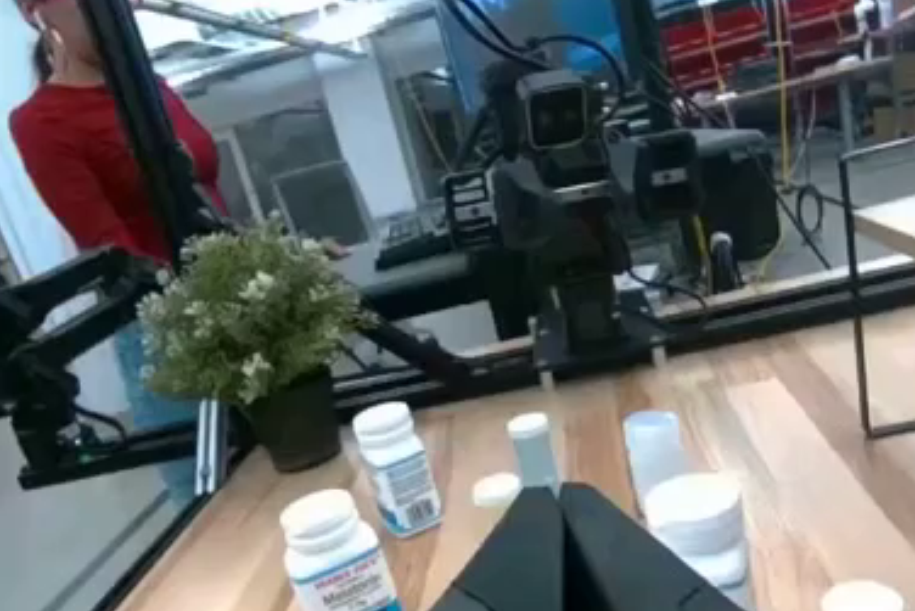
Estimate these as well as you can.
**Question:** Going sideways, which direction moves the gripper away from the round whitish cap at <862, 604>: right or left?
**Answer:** Left.

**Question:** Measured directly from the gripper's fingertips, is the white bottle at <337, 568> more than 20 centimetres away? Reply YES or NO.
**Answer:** YES.

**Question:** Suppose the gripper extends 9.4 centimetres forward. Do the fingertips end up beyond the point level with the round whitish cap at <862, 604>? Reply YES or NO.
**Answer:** NO.

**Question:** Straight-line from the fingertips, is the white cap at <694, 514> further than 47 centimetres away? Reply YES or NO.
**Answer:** NO.

